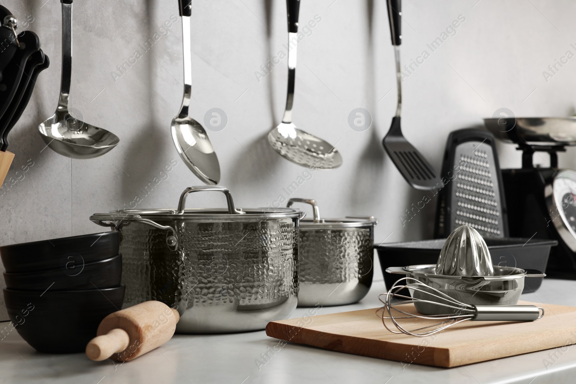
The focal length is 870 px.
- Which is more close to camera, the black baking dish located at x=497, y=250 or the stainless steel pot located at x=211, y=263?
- I'd say the stainless steel pot.
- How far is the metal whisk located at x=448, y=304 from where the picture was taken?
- I'd estimate 103.0 cm.
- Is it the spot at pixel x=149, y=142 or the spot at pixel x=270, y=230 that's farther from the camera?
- The spot at pixel x=149, y=142 is deeper.
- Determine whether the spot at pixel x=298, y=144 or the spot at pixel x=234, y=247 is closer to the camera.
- I'd say the spot at pixel x=234, y=247.
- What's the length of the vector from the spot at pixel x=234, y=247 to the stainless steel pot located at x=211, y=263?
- They're about 3.2 cm apart.
